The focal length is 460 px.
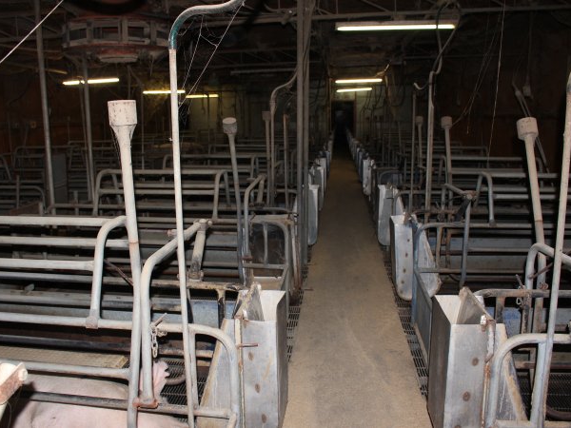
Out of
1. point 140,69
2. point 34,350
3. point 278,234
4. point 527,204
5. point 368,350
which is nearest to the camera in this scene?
point 34,350

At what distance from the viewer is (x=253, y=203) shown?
5.32 metres

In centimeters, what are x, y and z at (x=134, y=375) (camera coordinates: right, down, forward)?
(-64, 69, 196)

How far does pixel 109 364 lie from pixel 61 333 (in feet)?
2.84

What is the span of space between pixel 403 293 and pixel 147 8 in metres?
4.05

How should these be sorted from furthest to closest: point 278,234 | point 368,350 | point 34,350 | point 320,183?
point 320,183 > point 278,234 > point 368,350 > point 34,350

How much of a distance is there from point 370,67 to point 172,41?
1263 centimetres

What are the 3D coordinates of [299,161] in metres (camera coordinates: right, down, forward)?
(0.16, -0.61, 5.31)

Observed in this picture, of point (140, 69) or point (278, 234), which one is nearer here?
point (278, 234)

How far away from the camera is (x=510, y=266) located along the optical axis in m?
5.13

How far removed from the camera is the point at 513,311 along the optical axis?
3.30m

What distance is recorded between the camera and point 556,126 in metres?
8.56

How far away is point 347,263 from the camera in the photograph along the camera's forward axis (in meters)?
6.45

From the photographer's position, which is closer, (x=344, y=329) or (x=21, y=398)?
(x=21, y=398)

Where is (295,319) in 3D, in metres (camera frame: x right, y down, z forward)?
(0.10, 1.08, 4.71)

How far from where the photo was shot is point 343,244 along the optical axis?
289 inches

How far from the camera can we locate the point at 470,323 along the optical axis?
2.54 m

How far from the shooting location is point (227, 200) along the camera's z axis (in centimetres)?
501

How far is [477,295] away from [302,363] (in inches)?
71.0

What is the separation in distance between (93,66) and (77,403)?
24.9ft

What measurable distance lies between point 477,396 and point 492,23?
9.05m

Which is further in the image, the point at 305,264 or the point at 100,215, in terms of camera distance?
the point at 305,264

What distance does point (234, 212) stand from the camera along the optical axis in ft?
20.5
